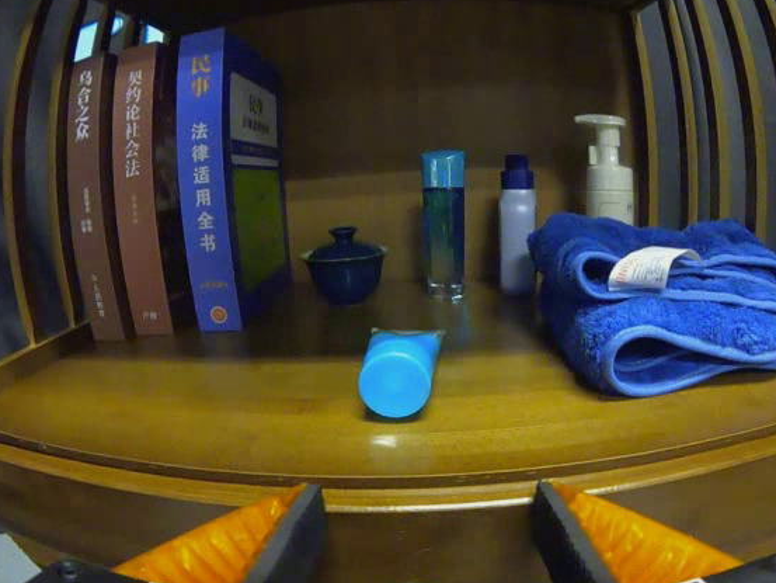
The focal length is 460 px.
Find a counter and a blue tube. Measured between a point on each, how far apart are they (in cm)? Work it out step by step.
Counter: pixel (223, 412), depth ≈ 19.6 cm
Blue tube: pixel (402, 371), depth ≈ 18.8 cm
Gap in the image plane ≈ 8.8 cm
Depth gap = 19.6 - 18.8 = 0.8 cm
Distance = sqrt(gap in the image plane^2 + depth gap^2) = sqrt(8.8^2 + 0.8^2) = 8.8 cm
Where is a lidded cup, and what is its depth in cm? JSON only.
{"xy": [343, 266], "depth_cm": 36.7}
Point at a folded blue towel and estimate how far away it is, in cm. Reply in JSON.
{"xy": [685, 309], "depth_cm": 19.3}
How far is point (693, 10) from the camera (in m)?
0.268
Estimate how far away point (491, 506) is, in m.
0.133
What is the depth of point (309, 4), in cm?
38.5
